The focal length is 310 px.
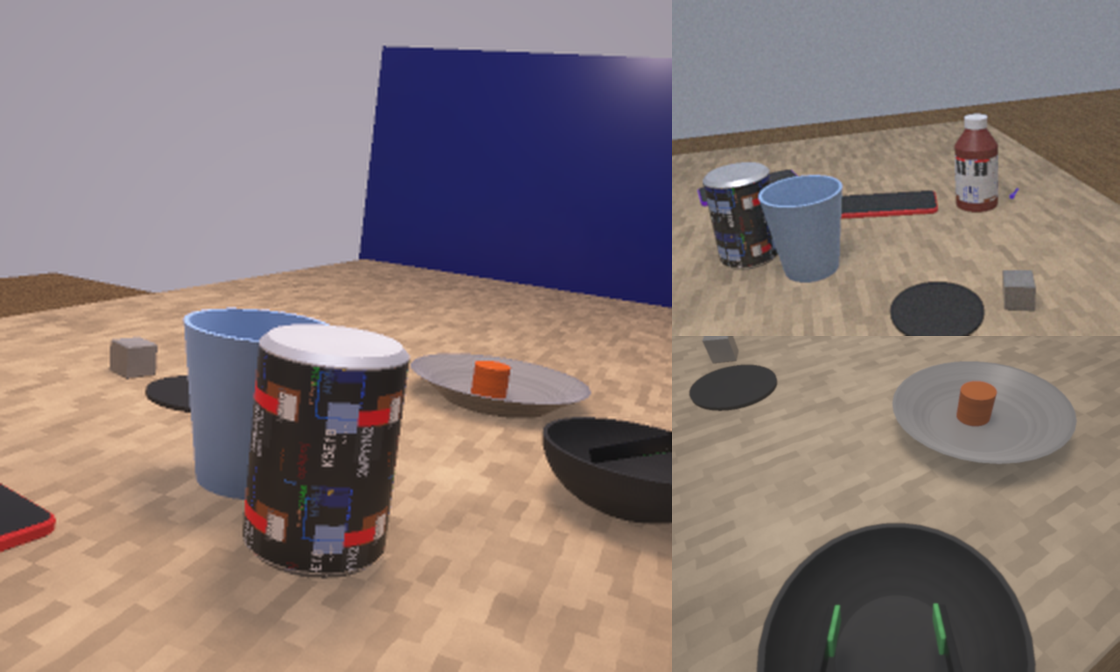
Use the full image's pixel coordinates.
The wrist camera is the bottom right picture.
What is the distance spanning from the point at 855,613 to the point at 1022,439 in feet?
0.678

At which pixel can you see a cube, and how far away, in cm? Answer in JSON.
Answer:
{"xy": [721, 348], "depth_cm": 36.9}

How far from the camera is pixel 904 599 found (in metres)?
0.181

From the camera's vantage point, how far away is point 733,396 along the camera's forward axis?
0.324 m

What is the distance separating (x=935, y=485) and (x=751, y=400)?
213mm

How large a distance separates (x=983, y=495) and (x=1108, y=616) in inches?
4.26

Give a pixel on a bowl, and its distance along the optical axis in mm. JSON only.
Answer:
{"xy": [896, 607], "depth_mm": 179}

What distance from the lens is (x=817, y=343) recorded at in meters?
0.416

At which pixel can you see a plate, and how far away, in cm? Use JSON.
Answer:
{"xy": [1011, 424], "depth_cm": 29.0}

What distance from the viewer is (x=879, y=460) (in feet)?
0.871

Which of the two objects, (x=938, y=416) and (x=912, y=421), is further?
(x=938, y=416)

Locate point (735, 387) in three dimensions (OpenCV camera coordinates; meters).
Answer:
(-0.173, -0.126, 0.337)

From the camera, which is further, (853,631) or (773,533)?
(773,533)

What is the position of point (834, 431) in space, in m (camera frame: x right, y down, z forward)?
(-0.058, -0.067, 0.292)

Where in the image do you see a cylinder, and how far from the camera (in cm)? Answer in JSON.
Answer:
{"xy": [976, 403], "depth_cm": 27.1}

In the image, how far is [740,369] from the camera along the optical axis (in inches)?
14.25

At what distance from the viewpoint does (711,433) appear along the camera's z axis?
29.1cm

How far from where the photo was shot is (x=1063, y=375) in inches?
14.01

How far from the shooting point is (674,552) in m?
0.208

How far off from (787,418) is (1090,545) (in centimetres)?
27.8

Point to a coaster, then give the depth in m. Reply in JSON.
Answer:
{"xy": [733, 388], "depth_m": 0.336}

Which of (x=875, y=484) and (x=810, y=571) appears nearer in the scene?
(x=810, y=571)
